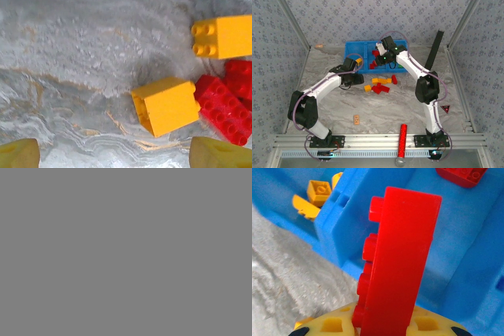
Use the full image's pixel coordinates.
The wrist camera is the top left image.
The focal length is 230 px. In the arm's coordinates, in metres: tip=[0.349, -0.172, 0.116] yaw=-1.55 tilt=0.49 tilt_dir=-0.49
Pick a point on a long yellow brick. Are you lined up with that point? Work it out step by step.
Long yellow brick: pixel (244, 36)
Where the gripper would land: (83, 104)
Error right in the image ≈ 0.121 m
Error up in the image ≈ 0.053 m
Image right, in the arm's axes = (cos(yaw), sin(yaw)) = (cos(-1.55), sin(-1.55)) = (0.021, -1.000)
Image up, in the arm's axes = (-sin(yaw), cos(yaw)) = (1.000, 0.021)
Move = error right × image right + error up × image up = 0.121 × (0.021, -1.000) + 0.053 × (1.000, 0.021) = (0.056, -0.120) m
Goal = tip + move = (0.349, -0.172) + (0.056, -0.120) = (0.405, -0.292) m
Distance to move = √(0.056² + (-0.120)²) = 0.132 m
Lined up (within 0.02 m)? 0.132 ≥ 0.02, so no
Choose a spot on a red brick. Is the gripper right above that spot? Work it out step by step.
Red brick: pixel (226, 109)
Where the gripper would land: (83, 104)
Error right in the image ≈ 0.119 m
Error up in the image ≈ -0.006 m
Image right, in the arm's axes = (cos(yaw), sin(yaw)) = (cos(-1.55), sin(-1.55)) = (0.021, -1.000)
Image up, in the arm's axes = (-sin(yaw), cos(yaw)) = (1.000, 0.021)
Move = error right × image right + error up × image up = 0.119 × (0.021, -1.000) + (-0.006) × (1.000, 0.021) = (-0.004, -0.119) m
Goal = tip + move = (0.349, -0.172) + (-0.004, -0.119) = (0.345, -0.291) m
Distance to move = √((-0.004)² + (-0.119)²) = 0.119 m
Lined up (within 0.02 m)? 0.119 ≥ 0.02, so no
